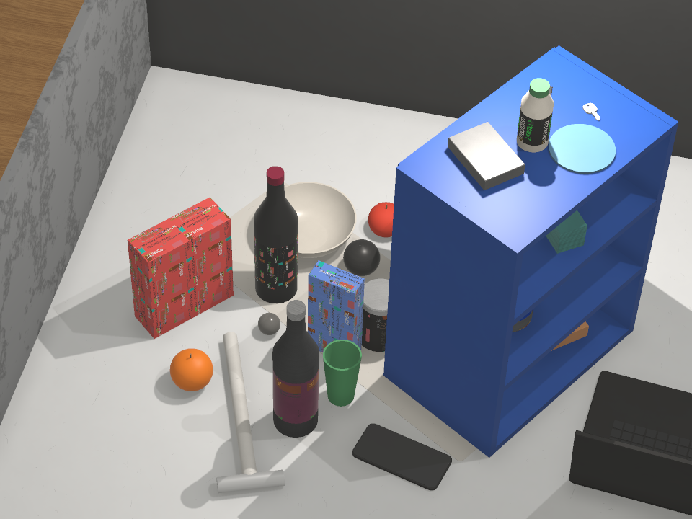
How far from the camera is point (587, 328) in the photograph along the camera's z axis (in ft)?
11.039

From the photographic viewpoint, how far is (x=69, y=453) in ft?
10.546

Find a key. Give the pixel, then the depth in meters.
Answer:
(591, 110), 3.023 meters

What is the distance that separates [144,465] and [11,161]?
1.802 ft

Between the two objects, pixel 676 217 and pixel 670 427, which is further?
pixel 676 217

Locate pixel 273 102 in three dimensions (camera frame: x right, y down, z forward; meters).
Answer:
(-0.142, -0.307, 3.766)

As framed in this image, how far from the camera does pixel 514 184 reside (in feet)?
9.578

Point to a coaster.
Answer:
(582, 148)

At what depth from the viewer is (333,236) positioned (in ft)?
11.592

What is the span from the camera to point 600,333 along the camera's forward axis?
3388mm

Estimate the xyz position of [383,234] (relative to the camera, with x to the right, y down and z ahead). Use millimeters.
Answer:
(68, -45, 3515)

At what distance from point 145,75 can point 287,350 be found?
0.918 metres

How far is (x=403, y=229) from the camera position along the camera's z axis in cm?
302.2

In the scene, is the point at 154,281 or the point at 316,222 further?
the point at 316,222

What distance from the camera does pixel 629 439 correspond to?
324.3 cm

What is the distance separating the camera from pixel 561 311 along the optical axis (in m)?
3.199

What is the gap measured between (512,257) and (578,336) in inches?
22.36

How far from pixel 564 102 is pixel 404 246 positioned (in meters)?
0.339

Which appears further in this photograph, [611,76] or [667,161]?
[611,76]
